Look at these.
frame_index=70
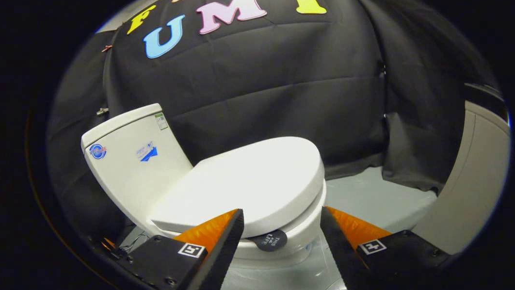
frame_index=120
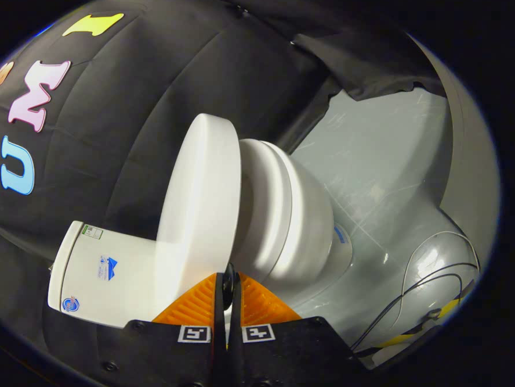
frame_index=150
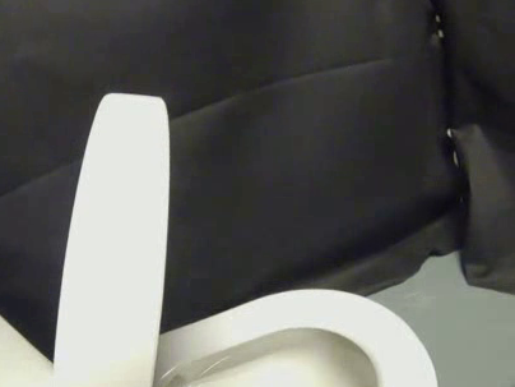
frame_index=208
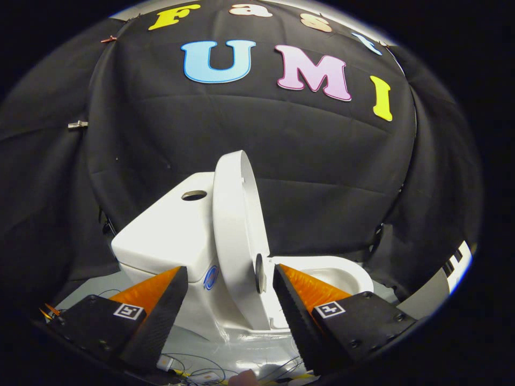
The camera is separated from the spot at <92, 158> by 58 cm.
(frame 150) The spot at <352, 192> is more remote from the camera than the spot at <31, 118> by 29 cm.
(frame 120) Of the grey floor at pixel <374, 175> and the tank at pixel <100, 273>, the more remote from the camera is the grey floor.
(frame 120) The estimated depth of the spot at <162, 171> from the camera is 67 cm.
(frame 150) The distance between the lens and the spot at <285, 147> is 81 cm.
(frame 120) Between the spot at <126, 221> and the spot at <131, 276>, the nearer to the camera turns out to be the spot at <131, 276>.
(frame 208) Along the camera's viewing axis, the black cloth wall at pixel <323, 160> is 76 cm out.
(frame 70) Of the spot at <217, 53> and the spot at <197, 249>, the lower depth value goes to the spot at <197, 249>.
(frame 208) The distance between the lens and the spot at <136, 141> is 63 cm.
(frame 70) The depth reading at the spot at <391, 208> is 56 cm.
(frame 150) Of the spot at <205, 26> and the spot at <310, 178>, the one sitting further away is the spot at <310, 178>.
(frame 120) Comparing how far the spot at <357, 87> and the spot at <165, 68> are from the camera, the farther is the spot at <357, 87>.
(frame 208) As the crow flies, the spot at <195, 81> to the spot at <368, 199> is 109 cm.
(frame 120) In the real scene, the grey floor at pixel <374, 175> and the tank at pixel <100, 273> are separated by 82 cm, point to point.
